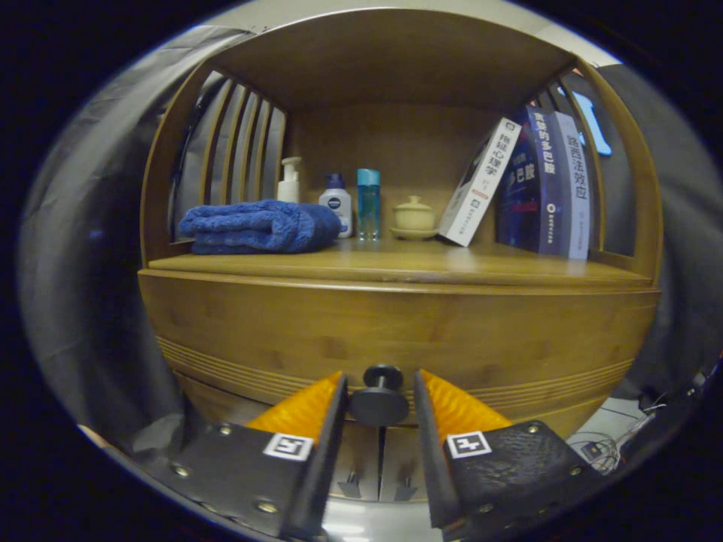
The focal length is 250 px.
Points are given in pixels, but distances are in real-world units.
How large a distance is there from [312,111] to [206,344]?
0.59 meters

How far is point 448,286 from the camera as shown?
143mm

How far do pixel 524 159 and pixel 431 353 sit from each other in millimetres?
345

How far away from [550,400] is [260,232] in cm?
32.4

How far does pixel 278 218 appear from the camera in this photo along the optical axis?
0.734ft

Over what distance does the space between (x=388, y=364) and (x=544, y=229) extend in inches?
11.05

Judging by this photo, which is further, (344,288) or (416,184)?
(416,184)

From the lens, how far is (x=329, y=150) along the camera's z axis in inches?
19.19

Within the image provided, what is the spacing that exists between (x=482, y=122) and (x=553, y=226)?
14.13 inches

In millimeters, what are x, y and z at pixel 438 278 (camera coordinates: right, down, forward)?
(48, 5, 148)

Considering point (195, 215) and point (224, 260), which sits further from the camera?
point (195, 215)

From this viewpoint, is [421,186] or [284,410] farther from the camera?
[421,186]

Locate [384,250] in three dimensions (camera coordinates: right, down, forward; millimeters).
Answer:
(24, -26, 264)

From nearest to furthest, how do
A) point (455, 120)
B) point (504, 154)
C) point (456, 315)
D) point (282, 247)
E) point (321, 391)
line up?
1. point (321, 391)
2. point (456, 315)
3. point (282, 247)
4. point (504, 154)
5. point (455, 120)

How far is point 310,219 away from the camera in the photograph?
0.24 metres

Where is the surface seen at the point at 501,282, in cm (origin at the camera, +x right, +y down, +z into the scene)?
(9.0, 0.8, 14.1)

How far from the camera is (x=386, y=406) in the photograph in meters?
0.11

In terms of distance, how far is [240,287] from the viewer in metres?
0.16

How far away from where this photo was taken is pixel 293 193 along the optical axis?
441 millimetres

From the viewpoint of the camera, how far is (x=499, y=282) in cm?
14.1

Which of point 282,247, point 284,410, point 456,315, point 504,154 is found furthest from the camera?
point 504,154

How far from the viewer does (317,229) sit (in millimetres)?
249

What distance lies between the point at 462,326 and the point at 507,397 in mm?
85
